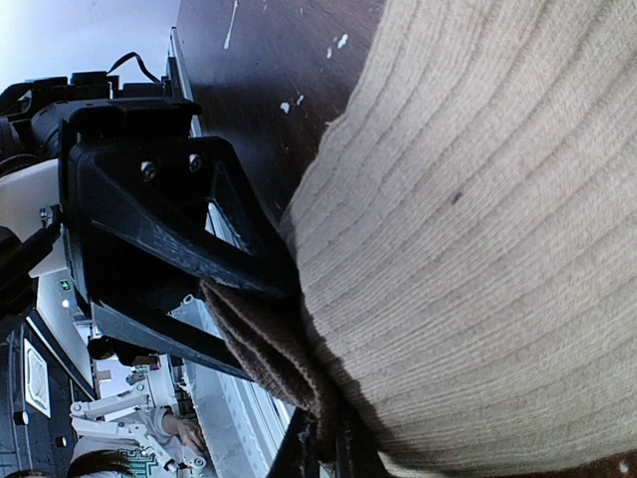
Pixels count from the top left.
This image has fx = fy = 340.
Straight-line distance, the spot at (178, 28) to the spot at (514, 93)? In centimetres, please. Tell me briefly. The estimated distance from the spot at (514, 93) to the spot at (178, 28) is 48.6 centimetres.
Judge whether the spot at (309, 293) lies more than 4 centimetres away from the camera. yes
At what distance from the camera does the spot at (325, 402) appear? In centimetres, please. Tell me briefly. The spot at (325, 402) has a depth from the camera of 8.4 centimetres.
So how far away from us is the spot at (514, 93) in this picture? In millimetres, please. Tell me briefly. From the lens, the spot at (514, 93) is about 43 millimetres away.
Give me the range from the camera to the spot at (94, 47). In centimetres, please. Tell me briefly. The z-distance from the camera to the spot at (94, 47) is 43.7 centimetres.
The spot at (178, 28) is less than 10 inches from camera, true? no
